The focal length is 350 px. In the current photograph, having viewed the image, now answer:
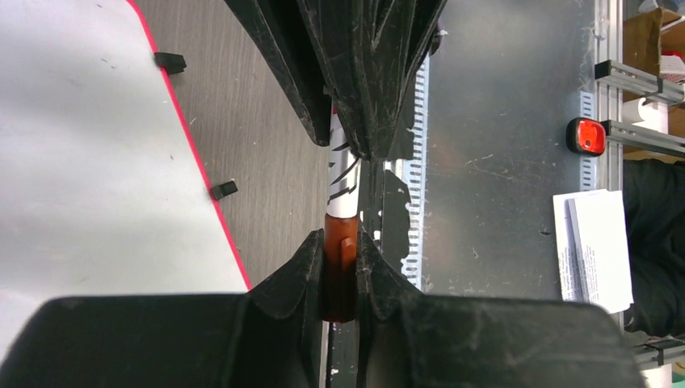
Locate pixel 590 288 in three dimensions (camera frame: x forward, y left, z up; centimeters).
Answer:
(60.1, -43.3, -16.1)

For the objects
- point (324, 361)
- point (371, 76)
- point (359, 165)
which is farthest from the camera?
point (324, 361)

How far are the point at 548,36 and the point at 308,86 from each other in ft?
2.284

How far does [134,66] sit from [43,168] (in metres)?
0.134

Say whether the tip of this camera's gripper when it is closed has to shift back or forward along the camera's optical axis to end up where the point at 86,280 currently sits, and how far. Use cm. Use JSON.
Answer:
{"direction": "forward", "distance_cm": 8.2}

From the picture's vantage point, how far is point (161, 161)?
0.316 metres

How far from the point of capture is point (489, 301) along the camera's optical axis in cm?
3.3

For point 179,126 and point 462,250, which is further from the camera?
point 462,250

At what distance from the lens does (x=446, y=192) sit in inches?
20.10

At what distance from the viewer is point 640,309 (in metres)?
0.716

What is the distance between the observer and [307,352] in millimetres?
75

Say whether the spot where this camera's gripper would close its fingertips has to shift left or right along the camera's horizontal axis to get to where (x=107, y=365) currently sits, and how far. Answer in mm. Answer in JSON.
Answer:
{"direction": "left", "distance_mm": 18}

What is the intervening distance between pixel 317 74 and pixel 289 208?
0.334 metres

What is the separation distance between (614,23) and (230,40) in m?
0.759

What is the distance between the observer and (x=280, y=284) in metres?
0.087

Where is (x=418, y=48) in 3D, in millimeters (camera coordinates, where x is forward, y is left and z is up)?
(99, -22, 42)

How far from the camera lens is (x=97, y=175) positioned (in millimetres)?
257

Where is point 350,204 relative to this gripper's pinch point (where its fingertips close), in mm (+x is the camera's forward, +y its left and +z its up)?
(-38, -5, 15)

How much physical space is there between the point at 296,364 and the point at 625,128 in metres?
0.831

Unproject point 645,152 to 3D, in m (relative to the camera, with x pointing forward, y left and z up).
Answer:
(0.771, -0.679, 0.098)

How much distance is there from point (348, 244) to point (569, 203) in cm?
63.7

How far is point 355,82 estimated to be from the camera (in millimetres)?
83

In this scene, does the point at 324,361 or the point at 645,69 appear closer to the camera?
the point at 324,361

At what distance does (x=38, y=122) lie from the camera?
230 millimetres

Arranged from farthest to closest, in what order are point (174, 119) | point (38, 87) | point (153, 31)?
point (153, 31)
point (174, 119)
point (38, 87)

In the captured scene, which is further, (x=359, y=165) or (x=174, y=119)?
(x=174, y=119)

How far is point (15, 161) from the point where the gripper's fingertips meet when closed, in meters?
0.212
